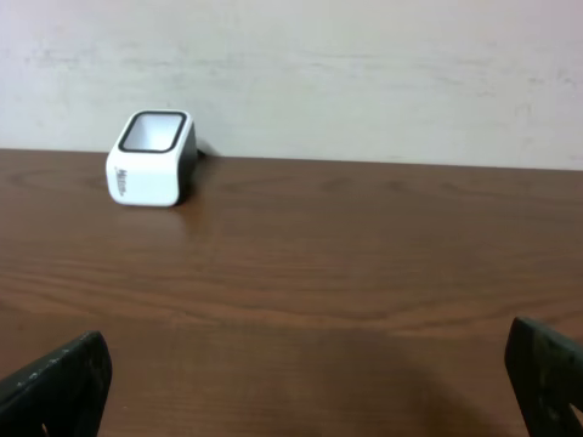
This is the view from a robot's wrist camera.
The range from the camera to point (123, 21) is 54 centimeters.
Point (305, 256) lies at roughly 40 centimeters from the camera.
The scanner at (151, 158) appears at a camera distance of 47 centimeters.
